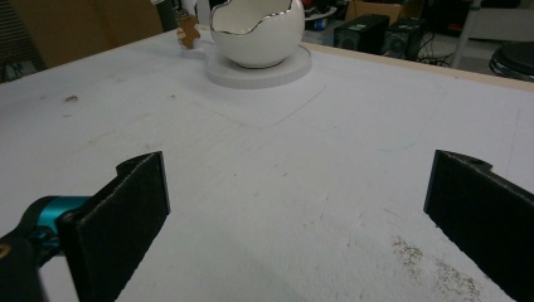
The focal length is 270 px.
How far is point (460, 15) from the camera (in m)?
2.26
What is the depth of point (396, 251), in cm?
17.5
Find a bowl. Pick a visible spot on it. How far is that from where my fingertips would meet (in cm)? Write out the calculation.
Where the fingertips would meet: at (288, 166), depth ≈ 11.2 cm
Bowl: at (256, 27), depth ≈ 33.3 cm
Forward = object depth - fingertip depth = 33.3 - 11.2 = 22.1 cm
Right of the fingertips ≈ -2.2 cm
Down from the fingertips ≈ -15.7 cm
Distance = √(forward² + right² + down²) = √(22.1² + (-2.2)² + (-15.7)²) = 27.2 cm
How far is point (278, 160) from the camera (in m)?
0.25
